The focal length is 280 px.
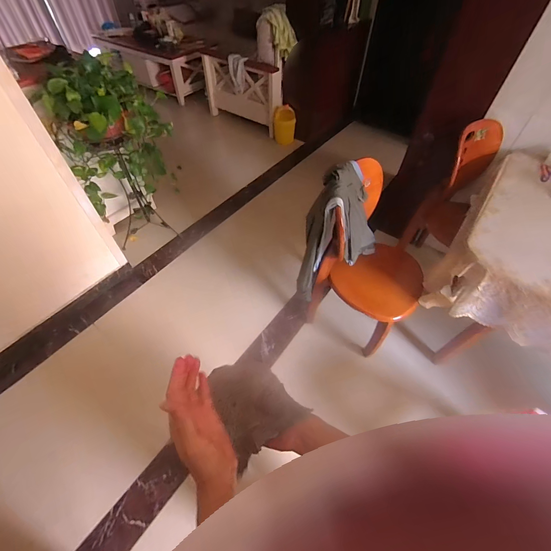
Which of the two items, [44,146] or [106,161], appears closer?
[44,146]

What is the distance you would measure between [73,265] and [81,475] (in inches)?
40.89

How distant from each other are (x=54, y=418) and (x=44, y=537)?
440 mm

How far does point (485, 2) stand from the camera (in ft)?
3.814

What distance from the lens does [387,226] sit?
209.0 cm

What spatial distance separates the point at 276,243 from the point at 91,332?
46.12 inches

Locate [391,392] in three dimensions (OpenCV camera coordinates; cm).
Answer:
(58.4, 58.9, 142.3)

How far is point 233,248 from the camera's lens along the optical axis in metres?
1.910

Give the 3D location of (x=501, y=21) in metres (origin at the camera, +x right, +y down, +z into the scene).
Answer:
(0.886, -0.994, 1.110)

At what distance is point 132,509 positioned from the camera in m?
1.084

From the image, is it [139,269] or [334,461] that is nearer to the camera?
[334,461]

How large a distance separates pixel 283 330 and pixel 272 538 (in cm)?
85.9

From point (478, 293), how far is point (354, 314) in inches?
22.68

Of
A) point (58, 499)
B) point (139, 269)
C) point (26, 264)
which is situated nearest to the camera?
point (58, 499)

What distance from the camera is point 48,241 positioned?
1.463m

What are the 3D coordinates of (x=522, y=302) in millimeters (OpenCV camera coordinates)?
(825, 90, 946)

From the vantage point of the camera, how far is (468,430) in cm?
98.9

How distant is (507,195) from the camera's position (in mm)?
1210

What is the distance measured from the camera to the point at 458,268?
3.312 ft

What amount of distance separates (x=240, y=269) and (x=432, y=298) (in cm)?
119.1

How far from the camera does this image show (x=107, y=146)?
1.400 metres

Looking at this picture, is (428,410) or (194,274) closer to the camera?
(428,410)

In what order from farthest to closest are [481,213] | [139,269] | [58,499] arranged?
[139,269], [58,499], [481,213]
